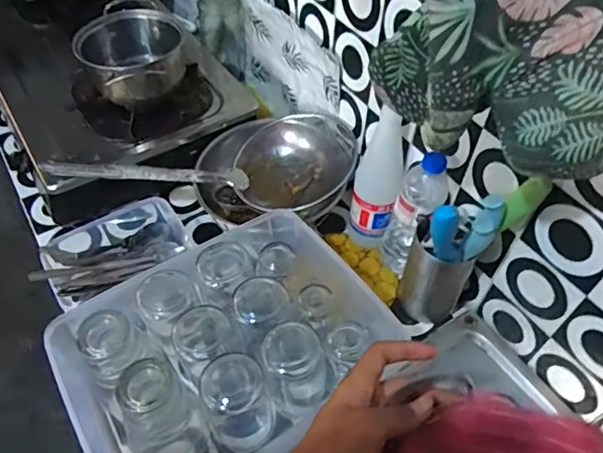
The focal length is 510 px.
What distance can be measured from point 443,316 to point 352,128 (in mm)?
338

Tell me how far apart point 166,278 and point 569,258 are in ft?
1.61

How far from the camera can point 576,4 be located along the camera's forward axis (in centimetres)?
34.9

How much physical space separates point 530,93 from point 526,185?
0.18 metres

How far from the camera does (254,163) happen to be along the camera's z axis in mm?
918

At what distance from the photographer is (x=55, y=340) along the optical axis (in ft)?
2.07

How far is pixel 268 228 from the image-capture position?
74.3cm

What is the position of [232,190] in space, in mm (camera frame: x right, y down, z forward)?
(-114, -60, 836)

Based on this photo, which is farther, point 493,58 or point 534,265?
point 534,265

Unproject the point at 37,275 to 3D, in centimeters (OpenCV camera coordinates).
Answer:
(-35.8, 6.7, 68.7)

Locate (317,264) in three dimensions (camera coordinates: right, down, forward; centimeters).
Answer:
(2.2, 5.4, 72.1)

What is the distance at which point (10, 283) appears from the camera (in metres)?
1.71

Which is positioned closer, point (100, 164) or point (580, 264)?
point (580, 264)

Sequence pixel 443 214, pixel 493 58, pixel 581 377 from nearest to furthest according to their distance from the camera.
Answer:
pixel 493 58, pixel 443 214, pixel 581 377

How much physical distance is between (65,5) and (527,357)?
3.718 ft

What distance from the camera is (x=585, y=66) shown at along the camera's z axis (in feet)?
1.22

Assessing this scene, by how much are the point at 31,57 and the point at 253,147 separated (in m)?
0.54

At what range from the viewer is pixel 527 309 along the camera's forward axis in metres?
0.67

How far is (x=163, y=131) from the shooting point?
2.766ft

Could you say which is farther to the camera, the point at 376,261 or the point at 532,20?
the point at 376,261

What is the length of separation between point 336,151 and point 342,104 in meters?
0.08

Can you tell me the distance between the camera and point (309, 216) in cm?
80.4

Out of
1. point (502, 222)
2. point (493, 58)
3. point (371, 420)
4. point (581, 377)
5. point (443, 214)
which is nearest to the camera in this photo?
point (371, 420)
